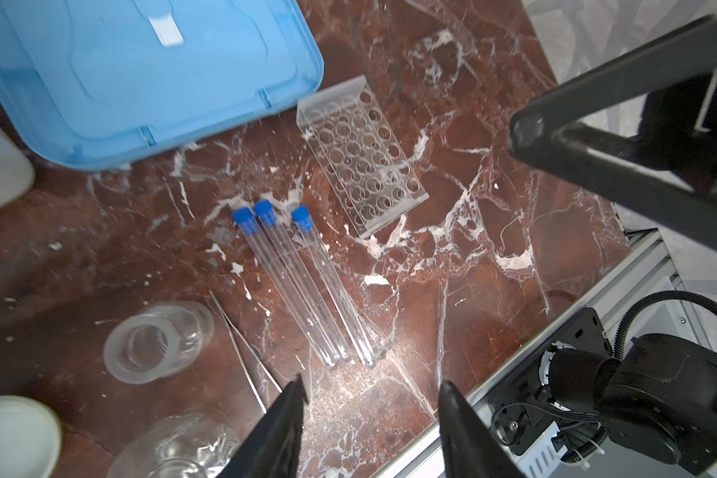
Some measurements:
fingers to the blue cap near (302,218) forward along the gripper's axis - 18.0 cm
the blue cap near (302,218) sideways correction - left by 6.1 cm
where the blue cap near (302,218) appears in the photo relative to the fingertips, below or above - above
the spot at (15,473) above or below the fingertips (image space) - below
